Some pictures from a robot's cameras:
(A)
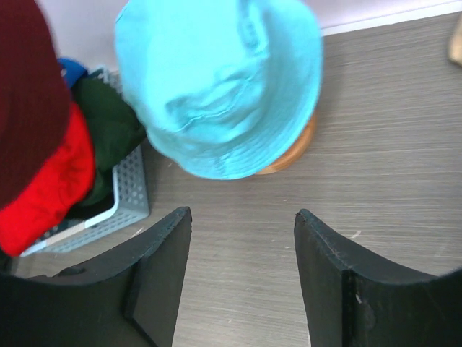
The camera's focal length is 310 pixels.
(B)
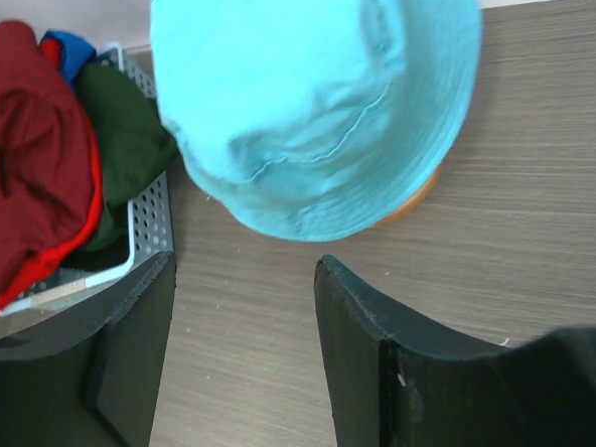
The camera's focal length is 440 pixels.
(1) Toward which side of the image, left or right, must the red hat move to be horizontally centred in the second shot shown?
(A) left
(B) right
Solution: (B)
